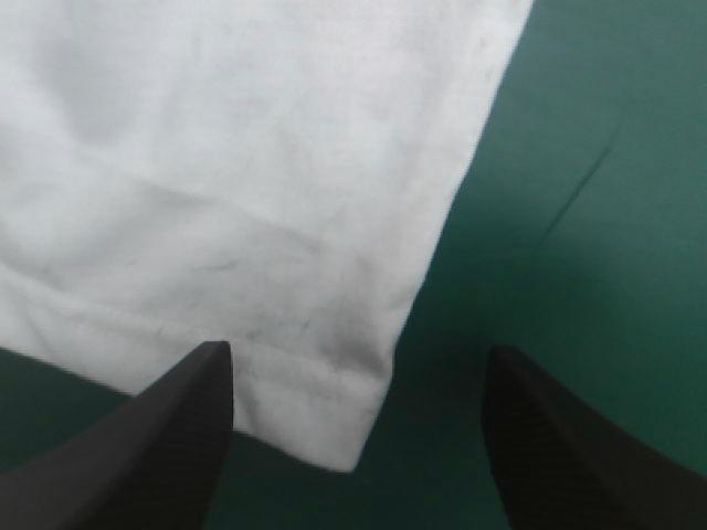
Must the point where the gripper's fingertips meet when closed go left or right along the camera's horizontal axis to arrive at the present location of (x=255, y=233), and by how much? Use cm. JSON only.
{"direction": "left", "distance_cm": 2.3}

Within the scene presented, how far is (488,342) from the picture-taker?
12.6 cm

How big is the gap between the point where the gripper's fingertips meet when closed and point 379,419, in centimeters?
1.8

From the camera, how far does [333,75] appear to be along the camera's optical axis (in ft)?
0.369

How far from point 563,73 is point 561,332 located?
56 mm

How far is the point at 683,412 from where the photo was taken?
0.127m

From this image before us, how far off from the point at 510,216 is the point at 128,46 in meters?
0.087

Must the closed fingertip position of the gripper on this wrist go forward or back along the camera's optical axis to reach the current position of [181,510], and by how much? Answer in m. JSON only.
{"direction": "back", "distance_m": 0.029}

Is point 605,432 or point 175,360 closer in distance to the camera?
point 605,432

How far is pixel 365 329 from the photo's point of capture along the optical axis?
12.6 cm

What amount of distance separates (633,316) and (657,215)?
0.075 feet

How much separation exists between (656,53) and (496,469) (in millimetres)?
89

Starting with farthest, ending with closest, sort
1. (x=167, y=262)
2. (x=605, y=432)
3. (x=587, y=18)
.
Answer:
1. (x=167, y=262)
2. (x=587, y=18)
3. (x=605, y=432)

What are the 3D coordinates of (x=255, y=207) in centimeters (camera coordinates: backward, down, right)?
(-12.2, -0.7, -2.2)

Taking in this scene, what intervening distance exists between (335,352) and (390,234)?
3.2 centimetres

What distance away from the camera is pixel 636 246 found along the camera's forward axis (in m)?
0.117

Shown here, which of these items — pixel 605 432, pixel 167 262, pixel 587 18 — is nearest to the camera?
pixel 605 432

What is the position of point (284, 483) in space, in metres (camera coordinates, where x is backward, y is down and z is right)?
(-0.141, 0.062, -0.017)

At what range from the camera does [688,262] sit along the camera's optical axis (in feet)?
0.385

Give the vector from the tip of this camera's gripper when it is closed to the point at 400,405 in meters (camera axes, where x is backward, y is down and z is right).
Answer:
(-0.010, 0.008, 0.010)

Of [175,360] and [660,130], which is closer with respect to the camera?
[660,130]

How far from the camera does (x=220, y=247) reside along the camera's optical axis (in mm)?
125

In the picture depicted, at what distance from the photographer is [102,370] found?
13.7 cm

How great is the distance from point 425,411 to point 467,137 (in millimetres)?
66

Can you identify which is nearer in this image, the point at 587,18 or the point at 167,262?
the point at 587,18

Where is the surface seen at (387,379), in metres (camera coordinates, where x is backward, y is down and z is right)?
(-0.129, 0.033, 0.008)

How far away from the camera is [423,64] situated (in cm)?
11.0
